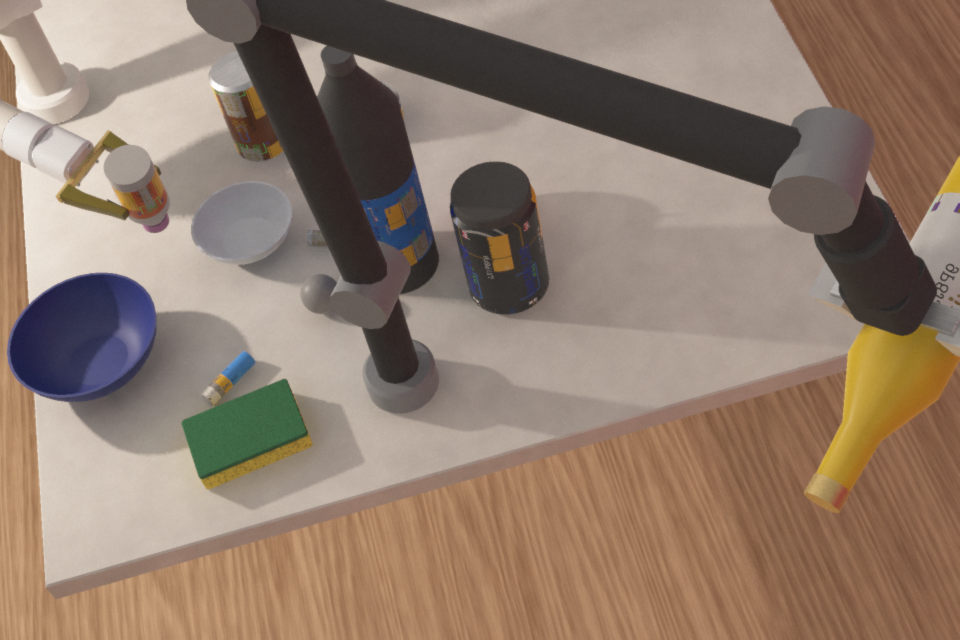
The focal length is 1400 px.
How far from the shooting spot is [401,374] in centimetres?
138.8

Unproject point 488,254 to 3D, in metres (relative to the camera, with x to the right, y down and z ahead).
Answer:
(0.008, -0.065, 1.389)

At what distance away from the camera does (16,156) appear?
5.005ft

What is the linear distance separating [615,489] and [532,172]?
906 millimetres

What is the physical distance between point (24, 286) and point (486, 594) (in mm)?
1187

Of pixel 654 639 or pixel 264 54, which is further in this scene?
pixel 654 639

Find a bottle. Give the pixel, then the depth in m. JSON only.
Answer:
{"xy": [138, 187], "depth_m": 1.446}

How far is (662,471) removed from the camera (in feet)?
7.75

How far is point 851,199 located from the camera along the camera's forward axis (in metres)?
0.88

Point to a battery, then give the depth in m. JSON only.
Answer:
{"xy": [227, 378], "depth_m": 1.456}

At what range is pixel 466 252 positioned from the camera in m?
1.41

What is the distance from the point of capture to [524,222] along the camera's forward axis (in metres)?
1.37

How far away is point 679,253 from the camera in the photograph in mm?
1491

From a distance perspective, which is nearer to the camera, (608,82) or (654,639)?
(608,82)

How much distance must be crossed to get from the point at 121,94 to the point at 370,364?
1.922 ft

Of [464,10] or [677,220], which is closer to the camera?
[677,220]

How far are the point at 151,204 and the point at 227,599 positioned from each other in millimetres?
1042

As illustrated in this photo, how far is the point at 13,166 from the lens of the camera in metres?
3.03

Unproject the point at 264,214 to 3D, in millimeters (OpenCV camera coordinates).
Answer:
(-245, -120, 1600)
